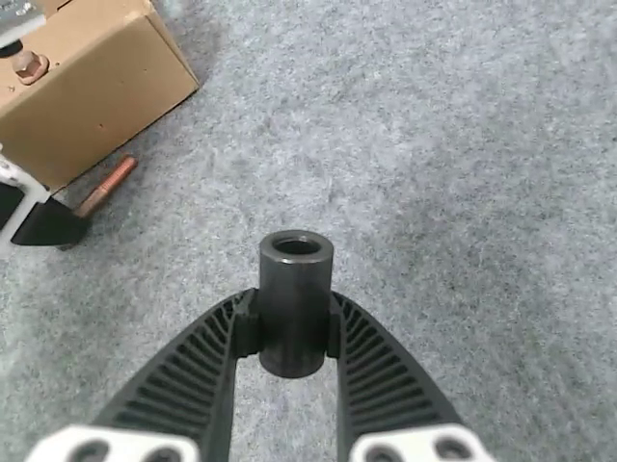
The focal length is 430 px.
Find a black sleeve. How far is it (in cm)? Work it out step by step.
Pixel: (295, 289)
Edge pixels: (289, 377), (298, 230)
Span in pixels = sqrt((298 - 289)^2 + (377 - 230)^2) = 147 px
Actual span: about 4.3 cm
Distance = focal length * actual span / span in pixels = 430 * 4.3 / 147 = 12.6 cm
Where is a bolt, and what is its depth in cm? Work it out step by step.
Pixel: (106, 186)
Edge pixels: (80, 216), (133, 157)
Span in pixels = sqrt((133 - 80)^2 + (216 - 157)^2) = 79 px
Actual span: about 5.1 cm
Distance = focal length * actual span / span in pixels = 430 * 5.1 / 79 = 27.8 cm
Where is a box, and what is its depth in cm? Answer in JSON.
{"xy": [87, 106], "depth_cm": 27.0}
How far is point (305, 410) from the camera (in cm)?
21.3
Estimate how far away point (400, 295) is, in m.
0.221
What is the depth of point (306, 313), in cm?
12.1
